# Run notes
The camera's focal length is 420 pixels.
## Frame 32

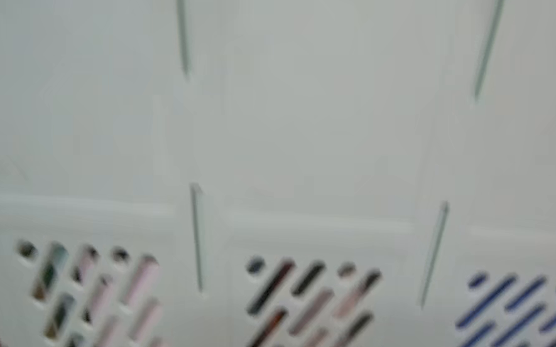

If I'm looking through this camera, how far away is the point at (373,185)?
roughly 13.2 cm
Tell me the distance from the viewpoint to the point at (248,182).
roughly 13.5 cm
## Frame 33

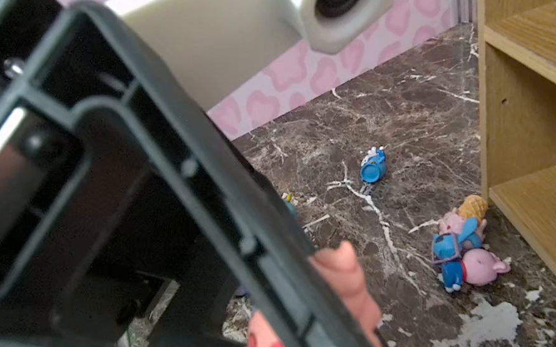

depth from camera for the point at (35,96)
roughly 7.5 cm
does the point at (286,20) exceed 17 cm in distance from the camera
no
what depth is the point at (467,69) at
roughly 64.0 cm
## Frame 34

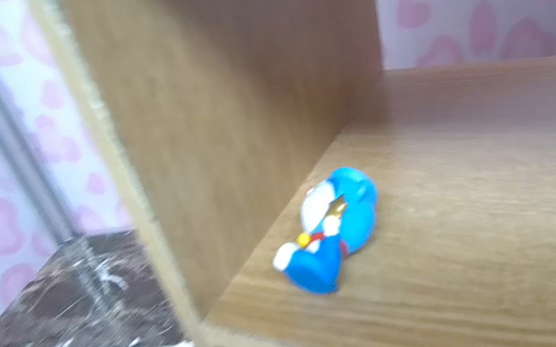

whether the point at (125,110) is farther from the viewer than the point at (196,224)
no
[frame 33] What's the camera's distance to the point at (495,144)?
roughly 37.5 cm
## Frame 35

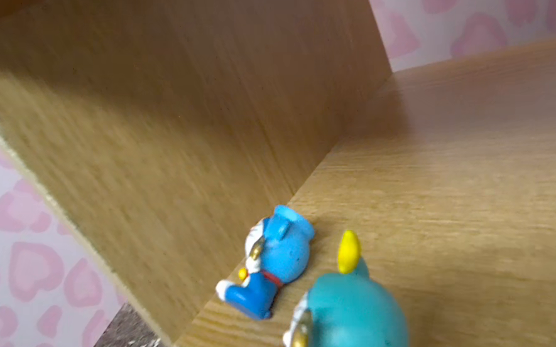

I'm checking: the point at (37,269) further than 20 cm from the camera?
yes
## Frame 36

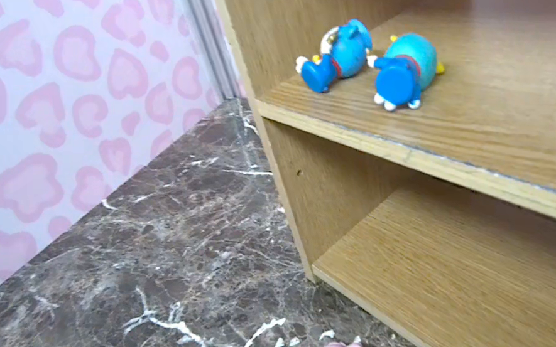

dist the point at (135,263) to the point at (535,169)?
roughly 42.7 cm
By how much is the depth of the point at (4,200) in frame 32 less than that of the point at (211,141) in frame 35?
7.6 cm
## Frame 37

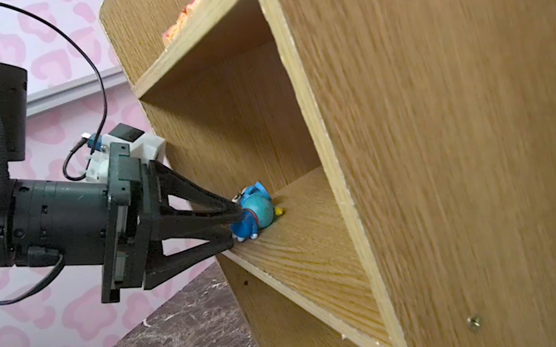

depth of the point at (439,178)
roughly 15.9 cm
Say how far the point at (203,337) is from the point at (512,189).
roughly 53.9 cm
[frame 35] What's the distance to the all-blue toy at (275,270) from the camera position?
roughly 18.0 cm
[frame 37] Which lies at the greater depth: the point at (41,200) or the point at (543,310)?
the point at (41,200)
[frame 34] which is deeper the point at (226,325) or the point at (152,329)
the point at (152,329)
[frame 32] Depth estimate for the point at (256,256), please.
roughly 14.7 cm
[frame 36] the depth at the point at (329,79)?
roughly 26.0 cm
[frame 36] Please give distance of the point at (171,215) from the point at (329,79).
roughly 34.3 cm
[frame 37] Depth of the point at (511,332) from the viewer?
roughly 17.8 cm
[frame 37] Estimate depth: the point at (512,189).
roughly 17.6 cm
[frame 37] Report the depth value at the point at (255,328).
roughly 46.3 cm
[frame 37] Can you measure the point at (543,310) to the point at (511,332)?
roughly 2.4 cm
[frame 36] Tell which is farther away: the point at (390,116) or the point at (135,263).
the point at (135,263)
